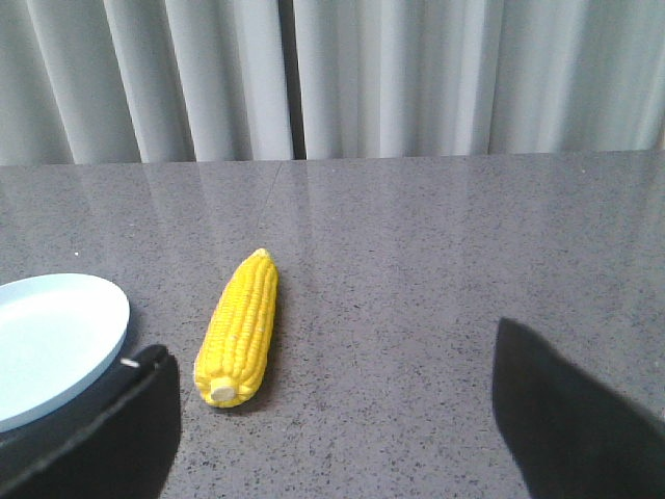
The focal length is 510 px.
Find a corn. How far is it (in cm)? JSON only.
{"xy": [240, 327], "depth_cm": 38.1}
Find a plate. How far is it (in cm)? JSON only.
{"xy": [57, 337], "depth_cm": 44.6}
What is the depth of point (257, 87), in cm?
74.7
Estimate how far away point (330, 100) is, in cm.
76.0
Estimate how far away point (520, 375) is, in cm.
10.3
